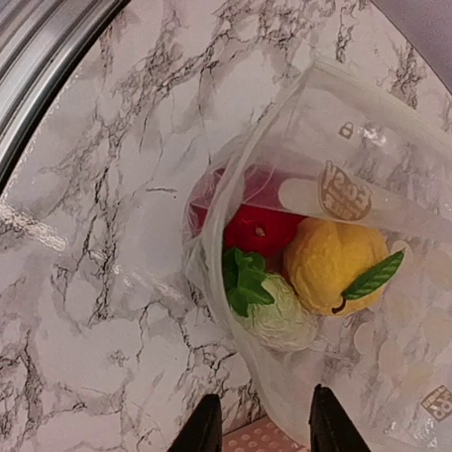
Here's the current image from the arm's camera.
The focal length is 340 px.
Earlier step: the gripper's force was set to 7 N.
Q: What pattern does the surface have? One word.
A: Marble
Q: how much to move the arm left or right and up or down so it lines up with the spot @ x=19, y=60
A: left 7.9 inches, up 5.0 inches
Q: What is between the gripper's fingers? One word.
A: Bag
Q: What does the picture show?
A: A clear plastic bag holding a yellow fruit with a green leaf, a red item and a pale round item with a green top lies on a marble-patterned surface, with two dark gripper fingers at the bottom edge.
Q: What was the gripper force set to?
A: The gripper force was set to 7 N.
